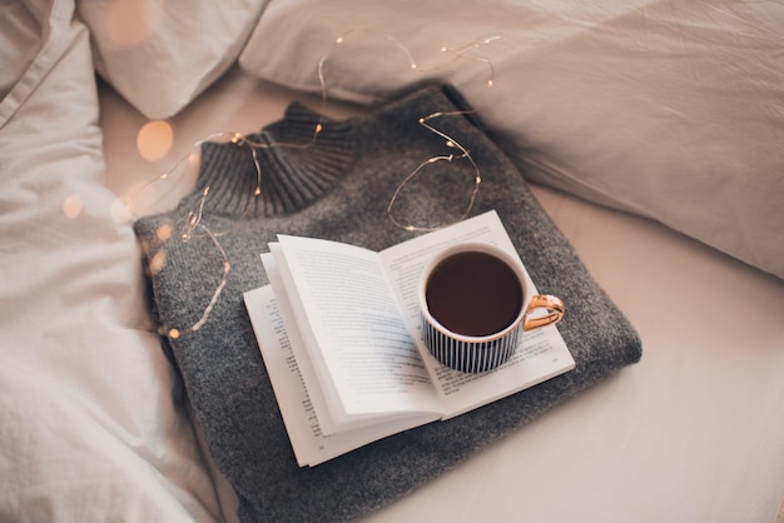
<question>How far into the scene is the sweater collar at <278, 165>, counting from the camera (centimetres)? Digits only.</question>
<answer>78.4</answer>
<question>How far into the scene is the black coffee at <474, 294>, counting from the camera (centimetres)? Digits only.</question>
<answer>65.7</answer>
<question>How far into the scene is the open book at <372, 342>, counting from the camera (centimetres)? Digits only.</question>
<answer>65.7</answer>
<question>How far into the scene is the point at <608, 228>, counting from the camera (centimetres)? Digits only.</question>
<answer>77.0</answer>
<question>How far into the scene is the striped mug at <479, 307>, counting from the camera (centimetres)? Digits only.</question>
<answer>65.2</answer>
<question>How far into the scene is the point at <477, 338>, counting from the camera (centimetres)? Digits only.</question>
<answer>62.9</answer>
